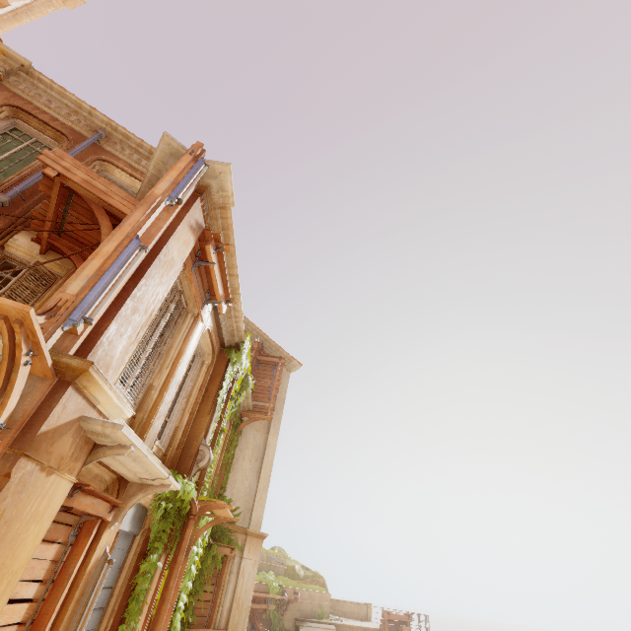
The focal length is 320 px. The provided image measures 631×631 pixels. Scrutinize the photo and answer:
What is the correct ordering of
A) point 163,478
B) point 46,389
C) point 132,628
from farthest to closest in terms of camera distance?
point 132,628 > point 163,478 > point 46,389

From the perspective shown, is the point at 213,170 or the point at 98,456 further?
the point at 213,170

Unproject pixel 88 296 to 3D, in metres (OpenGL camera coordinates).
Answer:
(-2.34, 0.20, -3.25)

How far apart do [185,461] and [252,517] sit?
7.26m

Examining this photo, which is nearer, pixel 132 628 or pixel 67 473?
pixel 67 473

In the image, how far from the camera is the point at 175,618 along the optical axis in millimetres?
8617

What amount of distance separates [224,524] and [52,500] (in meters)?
10.4

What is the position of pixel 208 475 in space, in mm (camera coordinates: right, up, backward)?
(-3491, -5229, -10297)

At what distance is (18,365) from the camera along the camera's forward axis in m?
2.65

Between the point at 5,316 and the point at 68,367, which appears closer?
the point at 5,316

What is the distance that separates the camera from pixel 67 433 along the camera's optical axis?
132 inches

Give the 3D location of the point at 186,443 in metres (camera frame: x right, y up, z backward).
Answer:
(-3.29, -3.27, -8.07)

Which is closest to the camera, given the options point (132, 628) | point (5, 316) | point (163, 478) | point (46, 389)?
point (5, 316)

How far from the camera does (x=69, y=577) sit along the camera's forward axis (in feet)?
13.9

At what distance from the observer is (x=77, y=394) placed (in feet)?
11.2

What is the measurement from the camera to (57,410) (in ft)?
10.4

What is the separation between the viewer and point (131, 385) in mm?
5566

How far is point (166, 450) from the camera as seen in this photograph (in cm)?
754

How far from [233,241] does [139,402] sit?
394 centimetres

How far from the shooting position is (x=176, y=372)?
6.83 meters

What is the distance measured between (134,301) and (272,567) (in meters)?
24.1

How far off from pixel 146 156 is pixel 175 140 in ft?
17.5

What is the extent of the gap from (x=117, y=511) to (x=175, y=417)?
2934 mm
